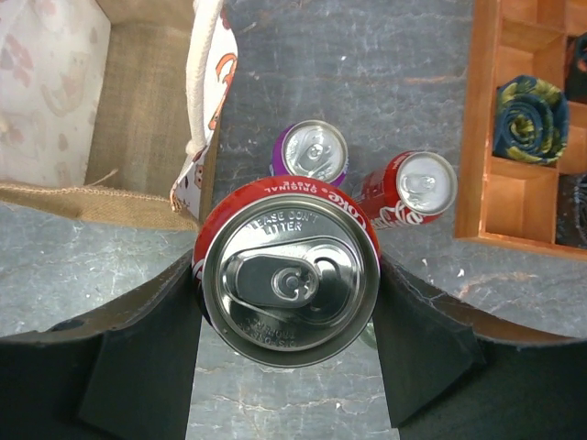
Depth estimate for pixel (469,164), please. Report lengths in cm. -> About 41.0 cm.
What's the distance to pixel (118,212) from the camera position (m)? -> About 0.288 m.
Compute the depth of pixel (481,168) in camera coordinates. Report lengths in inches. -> About 15.2 in.
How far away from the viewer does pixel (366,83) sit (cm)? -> About 42.2 cm.
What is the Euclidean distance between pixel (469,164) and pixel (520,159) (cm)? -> About 5.1 cm.
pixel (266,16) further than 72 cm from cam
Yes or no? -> No.
